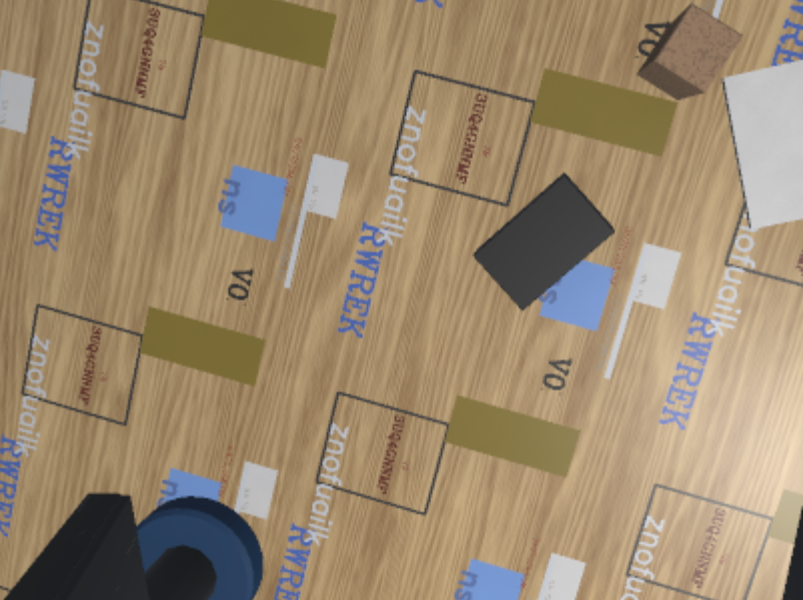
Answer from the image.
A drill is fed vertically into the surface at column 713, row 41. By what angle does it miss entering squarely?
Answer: 0 degrees
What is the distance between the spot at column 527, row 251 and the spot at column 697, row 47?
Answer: 14.7 cm
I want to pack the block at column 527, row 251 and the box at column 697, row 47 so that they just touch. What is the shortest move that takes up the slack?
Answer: 6.9 cm
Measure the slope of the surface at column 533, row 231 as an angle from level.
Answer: 0 degrees
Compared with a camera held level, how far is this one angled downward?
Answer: 73 degrees
